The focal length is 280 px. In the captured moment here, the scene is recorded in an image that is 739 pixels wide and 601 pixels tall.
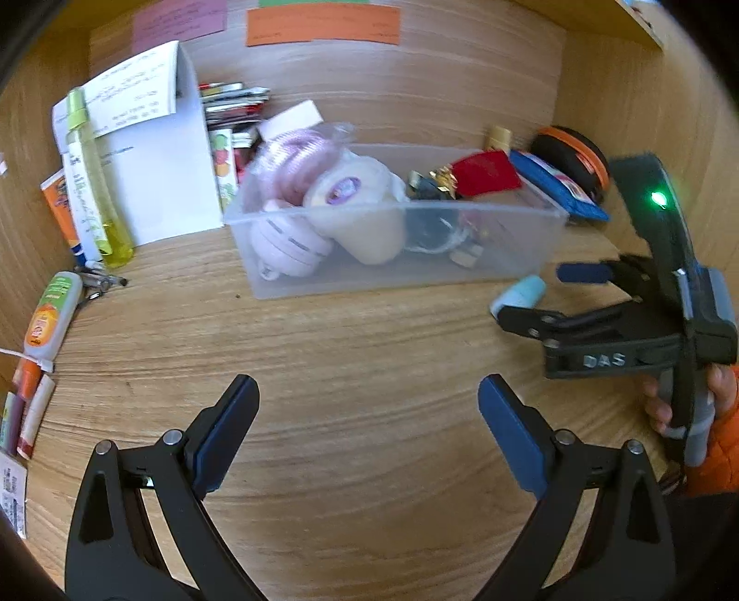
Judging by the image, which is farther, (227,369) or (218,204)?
(218,204)

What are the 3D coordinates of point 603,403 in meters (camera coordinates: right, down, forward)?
(0.169, 0.076, 0.143)

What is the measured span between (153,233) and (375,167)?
0.269 m

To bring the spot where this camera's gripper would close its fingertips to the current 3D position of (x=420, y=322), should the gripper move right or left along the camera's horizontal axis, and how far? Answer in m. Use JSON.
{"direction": "right", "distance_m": 0.036}

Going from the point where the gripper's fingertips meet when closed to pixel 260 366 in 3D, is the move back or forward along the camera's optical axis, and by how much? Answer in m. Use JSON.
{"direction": "forward", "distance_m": 0.033}

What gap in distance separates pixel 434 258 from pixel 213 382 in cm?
17.3

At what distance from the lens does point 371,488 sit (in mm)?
116

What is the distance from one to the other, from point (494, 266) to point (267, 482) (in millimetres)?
222

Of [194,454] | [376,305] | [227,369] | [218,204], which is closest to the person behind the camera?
[194,454]

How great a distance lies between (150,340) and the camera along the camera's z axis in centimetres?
16.7

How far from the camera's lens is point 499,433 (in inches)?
3.38

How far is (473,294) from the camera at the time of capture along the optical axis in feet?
0.725

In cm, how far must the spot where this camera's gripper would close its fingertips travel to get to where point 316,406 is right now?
4.2

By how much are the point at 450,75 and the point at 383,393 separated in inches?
17.03

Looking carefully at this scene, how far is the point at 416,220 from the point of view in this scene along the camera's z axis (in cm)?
17.4

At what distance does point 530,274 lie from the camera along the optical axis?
0.233 meters

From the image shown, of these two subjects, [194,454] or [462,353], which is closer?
[194,454]

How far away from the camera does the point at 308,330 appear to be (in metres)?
0.187

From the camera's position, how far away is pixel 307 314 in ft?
0.648

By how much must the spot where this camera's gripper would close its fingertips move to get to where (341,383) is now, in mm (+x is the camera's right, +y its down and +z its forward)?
(-16, 14, 29)

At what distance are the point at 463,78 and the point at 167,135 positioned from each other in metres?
0.404

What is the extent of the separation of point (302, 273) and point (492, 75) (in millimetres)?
433

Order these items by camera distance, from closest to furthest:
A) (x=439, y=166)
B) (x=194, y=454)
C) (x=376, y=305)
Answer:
(x=194, y=454) < (x=376, y=305) < (x=439, y=166)

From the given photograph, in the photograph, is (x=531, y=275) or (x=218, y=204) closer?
(x=531, y=275)

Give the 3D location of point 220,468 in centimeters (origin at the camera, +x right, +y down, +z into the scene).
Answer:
(-4.5, 5.1, 6.6)

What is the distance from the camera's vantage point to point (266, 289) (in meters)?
0.197

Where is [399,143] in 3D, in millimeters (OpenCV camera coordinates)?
(44, -235, 382)
